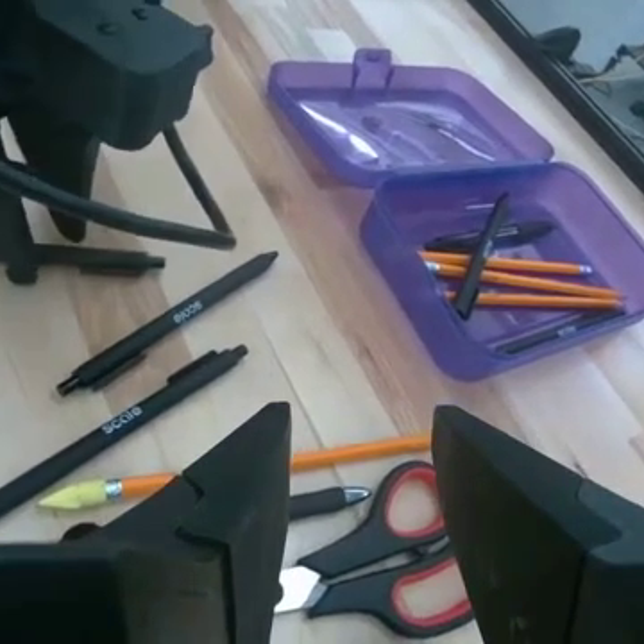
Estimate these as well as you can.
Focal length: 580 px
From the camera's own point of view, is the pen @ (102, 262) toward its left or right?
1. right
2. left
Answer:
2
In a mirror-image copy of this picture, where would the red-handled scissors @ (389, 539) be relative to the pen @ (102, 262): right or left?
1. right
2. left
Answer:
2
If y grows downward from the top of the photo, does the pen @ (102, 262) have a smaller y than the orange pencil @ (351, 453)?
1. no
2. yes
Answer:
2
